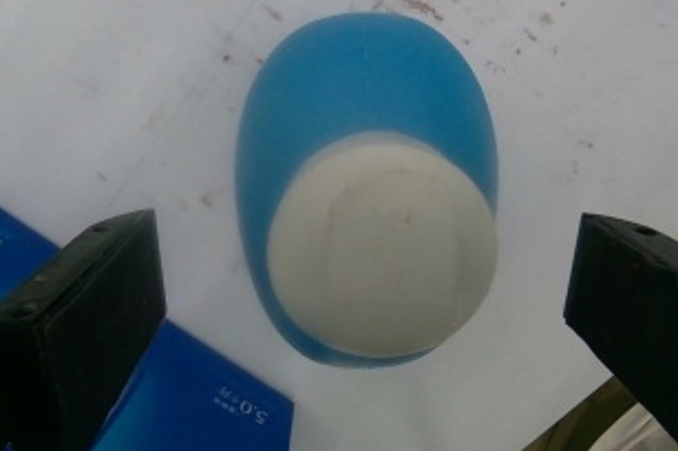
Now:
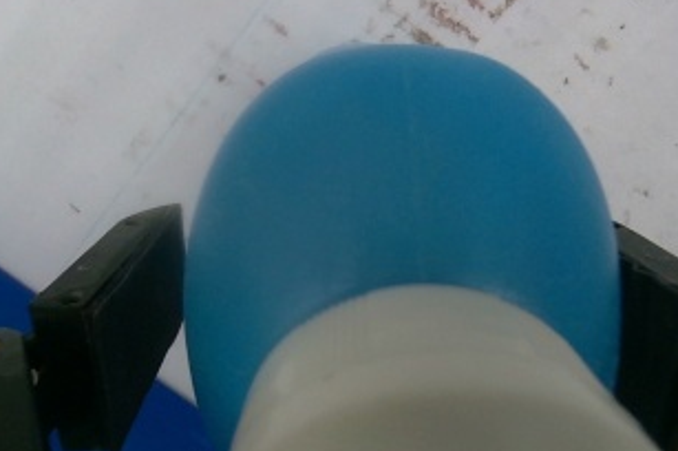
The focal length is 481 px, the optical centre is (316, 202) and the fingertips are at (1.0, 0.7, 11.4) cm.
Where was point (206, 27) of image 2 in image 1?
[212, 15]
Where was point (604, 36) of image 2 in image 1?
[548, 12]
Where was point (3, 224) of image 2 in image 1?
[39, 193]
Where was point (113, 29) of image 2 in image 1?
[132, 19]
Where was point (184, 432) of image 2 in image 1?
[200, 367]
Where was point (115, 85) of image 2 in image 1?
[135, 67]
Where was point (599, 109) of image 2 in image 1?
[547, 74]
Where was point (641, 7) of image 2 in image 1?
out of view
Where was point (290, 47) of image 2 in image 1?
[284, 30]
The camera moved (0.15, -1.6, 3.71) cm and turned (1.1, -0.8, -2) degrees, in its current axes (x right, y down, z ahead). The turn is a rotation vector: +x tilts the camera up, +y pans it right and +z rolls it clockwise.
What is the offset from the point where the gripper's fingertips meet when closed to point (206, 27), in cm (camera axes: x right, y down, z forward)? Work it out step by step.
Same point in image 1: (212, 15)
Lens distortion: small
Corrected for the turn = (212, 15) rotated by (-1.1, 0.8, 2) degrees = (226, 23)
Parallax in x = 226 - 206 = 20 px
Pixels from centre = 226 - 316 = -90 px
Depth = (focal length * move right - pixels from centre * move ahead) / parallax = (481 * 0.15 - (-90) * 3.71) / 20 = (72.15 - (-333.9)) / 20 = 406.05 / 20 = 20.3 cm
Right of the camera = (x - centre x) * depth / focal length = (206 - 316) * 20.3 / 481 = -4.6 cm
Down from the camera = (y - centre y) * depth / focal length = (27 - 202) * 20.3 / 481 = -7.4 cm
Offset = (right, down, depth) - fingertips = (-4.6, -7.4, 20.3) - (1.0, 0.7, 11.4) = (-5.6, -8.1, 8.9) cm
Between the fingers? no
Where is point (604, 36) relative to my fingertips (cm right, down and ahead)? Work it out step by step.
Same point in image 1: (548, 12)
Lens distortion: small
Corrected for the turn = (548, 12) rotated by (-1.1, 0.8, 2) degrees = (561, 30)
Parallax in x = 561 - 604 = -43 px
Pixels from centre = 561 - 316 = 245 px
Depth = (focal length * move right - pixels from centre * move ahead) / parallax = (481 * 0.15 - 245 * 3.71) / (-43) = (72.15 - 908.95) / (-43) = -836.8 / (-43) = 19.5 cm
Right of the camera = (x - centre x) * depth / focal length = (604 - 316) * 19.5 / 481 = 11.7 cm
Down from the camera = (y - centre y) * depth / focal length = (36 - 202) * 19.5 / 481 = -6.7 cm
Offset = (right, down, depth) - fingertips = (11.7, -6.7, 19.5) - (1.0, 0.7, 11.4) = (10.7, -7.4, 8.1) cm
Between the fingers? no
